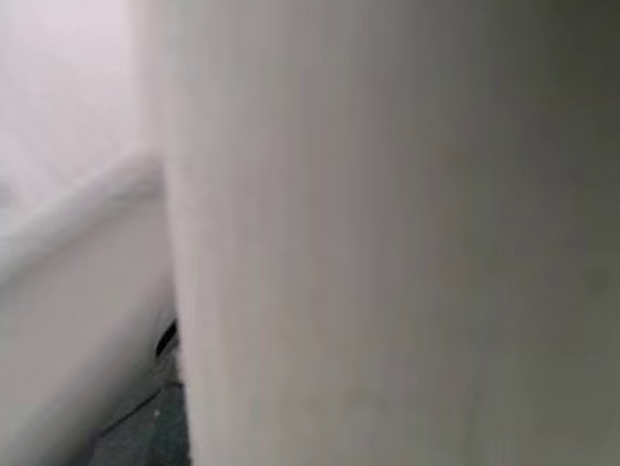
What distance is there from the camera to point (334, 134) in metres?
0.049

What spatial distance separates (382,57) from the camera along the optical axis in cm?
4.7

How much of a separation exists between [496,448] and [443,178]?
26 mm

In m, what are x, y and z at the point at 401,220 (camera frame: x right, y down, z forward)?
(0.007, -0.001, 0.048)

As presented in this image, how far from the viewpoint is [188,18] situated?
0.061m

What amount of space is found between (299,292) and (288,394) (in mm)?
11

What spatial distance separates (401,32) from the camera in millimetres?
46

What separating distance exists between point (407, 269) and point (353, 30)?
19 mm

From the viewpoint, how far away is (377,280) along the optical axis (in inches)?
1.97

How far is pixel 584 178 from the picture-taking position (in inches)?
1.83

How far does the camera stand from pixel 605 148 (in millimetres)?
46

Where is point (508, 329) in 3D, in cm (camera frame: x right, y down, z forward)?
(1.6, 0.8, 5.0)

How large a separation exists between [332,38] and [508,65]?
0.014 metres

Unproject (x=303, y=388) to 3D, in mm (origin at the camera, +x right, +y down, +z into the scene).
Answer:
(0, 14, 57)

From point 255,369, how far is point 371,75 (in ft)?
0.099

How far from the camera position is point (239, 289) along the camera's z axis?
6.1cm

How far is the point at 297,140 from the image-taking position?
52 millimetres
